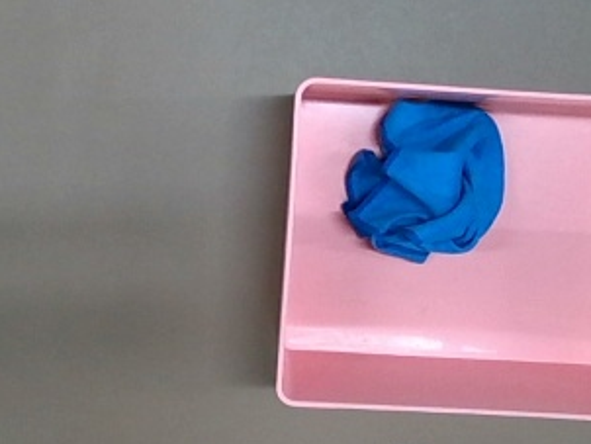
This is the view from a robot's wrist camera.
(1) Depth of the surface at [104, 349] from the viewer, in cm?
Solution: 65.7 centimeters
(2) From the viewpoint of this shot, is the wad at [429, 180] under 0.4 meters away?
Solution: Nope
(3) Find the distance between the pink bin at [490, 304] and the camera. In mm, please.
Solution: 683 millimeters
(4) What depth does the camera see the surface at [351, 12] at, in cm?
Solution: 63.1 centimeters
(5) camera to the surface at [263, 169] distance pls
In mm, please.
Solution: 645 millimeters
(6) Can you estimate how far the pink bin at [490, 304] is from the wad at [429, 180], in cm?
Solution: 13.7 centimeters
